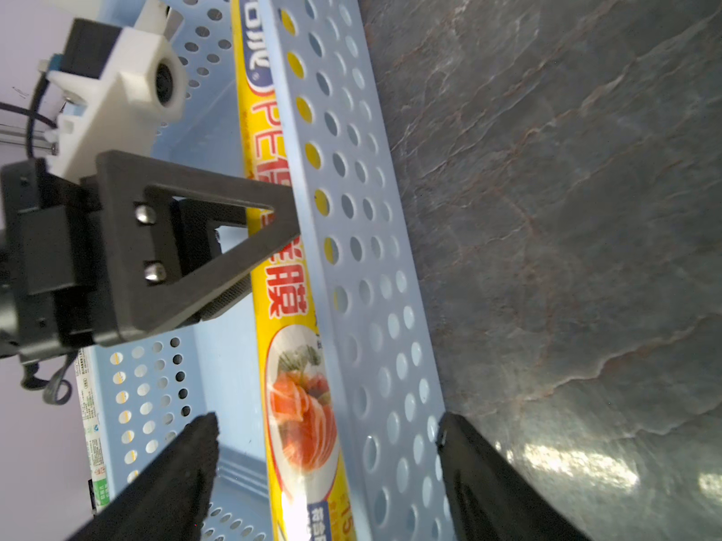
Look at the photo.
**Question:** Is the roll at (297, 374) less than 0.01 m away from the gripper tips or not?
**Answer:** no

